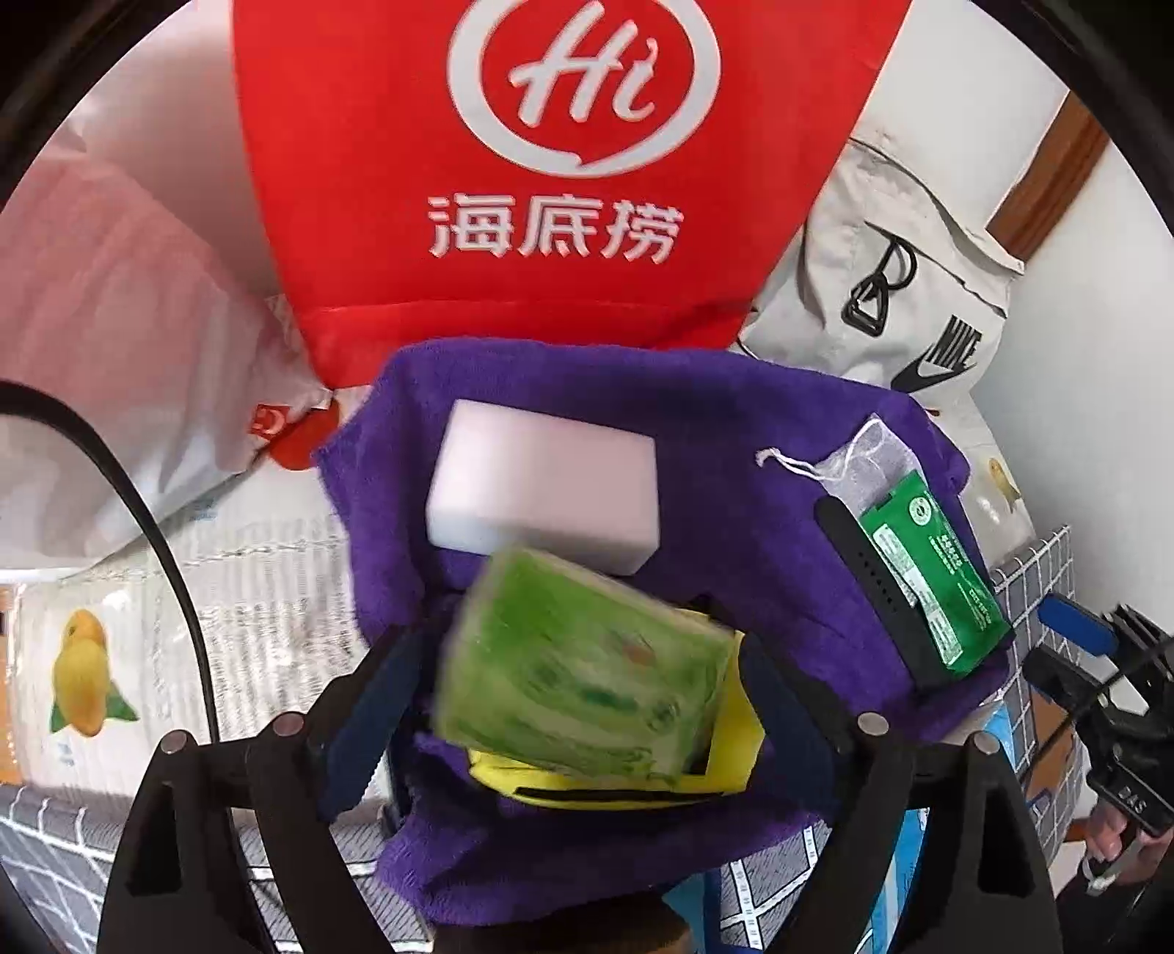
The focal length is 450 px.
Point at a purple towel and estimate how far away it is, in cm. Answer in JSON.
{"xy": [734, 440], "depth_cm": 22.8}
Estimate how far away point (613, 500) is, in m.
0.16
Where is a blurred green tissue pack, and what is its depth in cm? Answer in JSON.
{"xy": [587, 668], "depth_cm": 10.4}
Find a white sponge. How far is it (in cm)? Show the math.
Position in the image: (543, 484)
Endpoints: (435, 470), (659, 512)
Span in pixels = √((659 − 435)² + (512 − 470)²) = 228 px
Actual span ≈ 8.1 cm
Distance from the camera = focal length × actual span ÷ span in pixels = 450 × 8.1 ÷ 228 = 16.0 cm
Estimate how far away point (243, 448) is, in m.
0.16
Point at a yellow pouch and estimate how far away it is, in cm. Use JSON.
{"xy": [723, 741], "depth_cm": 13.9}
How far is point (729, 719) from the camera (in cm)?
14.0
